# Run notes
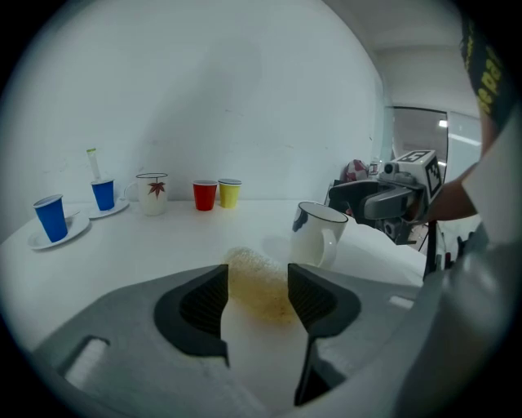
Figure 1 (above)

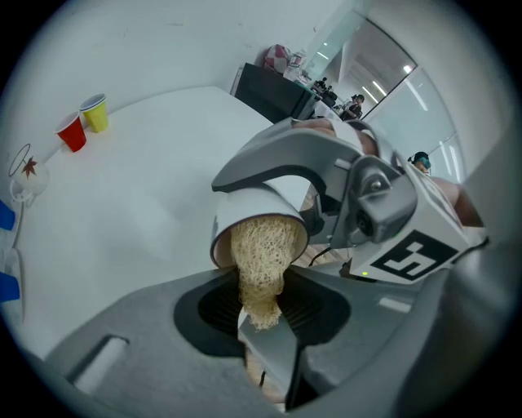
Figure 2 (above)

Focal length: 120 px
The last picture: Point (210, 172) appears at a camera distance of 24.9 cm.
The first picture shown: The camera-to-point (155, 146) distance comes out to 28.5 cm.
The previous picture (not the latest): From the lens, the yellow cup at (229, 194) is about 36.0 cm away.
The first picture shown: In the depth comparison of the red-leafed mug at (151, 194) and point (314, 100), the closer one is the red-leafed mug at (151, 194).
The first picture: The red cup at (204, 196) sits 31.5 cm from the camera.
